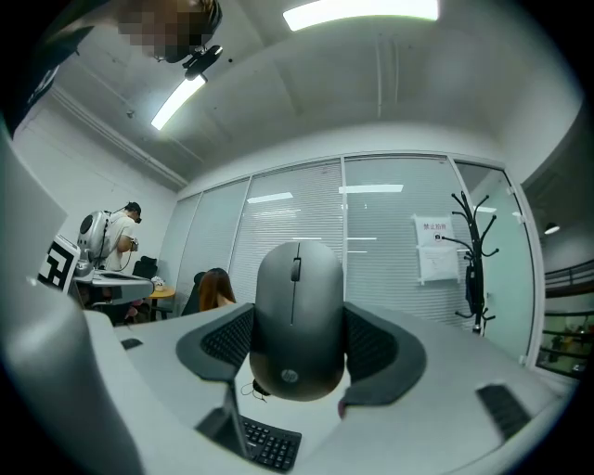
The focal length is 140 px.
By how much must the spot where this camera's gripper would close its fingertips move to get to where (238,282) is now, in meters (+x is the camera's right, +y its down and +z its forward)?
(-0.531, 0.383, 1.098)

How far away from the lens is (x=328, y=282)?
0.262 feet

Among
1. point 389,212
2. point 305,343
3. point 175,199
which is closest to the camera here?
point 305,343

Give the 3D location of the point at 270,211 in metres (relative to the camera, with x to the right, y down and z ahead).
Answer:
(-0.255, -0.237, 1.318)

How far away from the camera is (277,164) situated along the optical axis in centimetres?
148.4

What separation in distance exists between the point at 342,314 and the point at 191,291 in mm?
1805

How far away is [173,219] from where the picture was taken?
7.248ft

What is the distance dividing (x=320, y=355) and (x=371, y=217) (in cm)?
105.4

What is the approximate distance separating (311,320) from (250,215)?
1437 millimetres

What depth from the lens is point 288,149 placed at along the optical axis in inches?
59.04

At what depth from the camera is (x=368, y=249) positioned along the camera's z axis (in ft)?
2.97

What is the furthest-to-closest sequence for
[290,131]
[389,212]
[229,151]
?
1. [229,151]
2. [290,131]
3. [389,212]

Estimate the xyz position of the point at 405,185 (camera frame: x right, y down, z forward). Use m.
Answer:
(0.862, -0.403, 0.914)

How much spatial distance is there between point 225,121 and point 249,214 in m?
1.98

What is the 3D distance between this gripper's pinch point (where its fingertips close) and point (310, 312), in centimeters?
3.4

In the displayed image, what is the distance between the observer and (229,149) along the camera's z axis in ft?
6.81

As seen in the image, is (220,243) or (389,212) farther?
(220,243)

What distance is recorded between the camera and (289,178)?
1.36 m

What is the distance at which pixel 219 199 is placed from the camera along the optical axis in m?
1.71

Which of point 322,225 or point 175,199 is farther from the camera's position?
point 175,199

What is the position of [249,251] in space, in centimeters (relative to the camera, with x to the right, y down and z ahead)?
(-44.9, 15.3, 126.6)

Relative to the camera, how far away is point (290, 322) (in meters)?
0.08

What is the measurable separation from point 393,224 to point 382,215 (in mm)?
100

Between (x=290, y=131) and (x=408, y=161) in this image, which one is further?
(x=290, y=131)

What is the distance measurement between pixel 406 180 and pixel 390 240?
1.792ft

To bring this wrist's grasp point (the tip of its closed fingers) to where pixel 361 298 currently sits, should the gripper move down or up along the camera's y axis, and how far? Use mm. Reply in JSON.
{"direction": "down", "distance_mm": 361}

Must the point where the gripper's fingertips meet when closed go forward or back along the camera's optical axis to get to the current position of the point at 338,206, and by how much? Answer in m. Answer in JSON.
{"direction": "forward", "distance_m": 0.969}
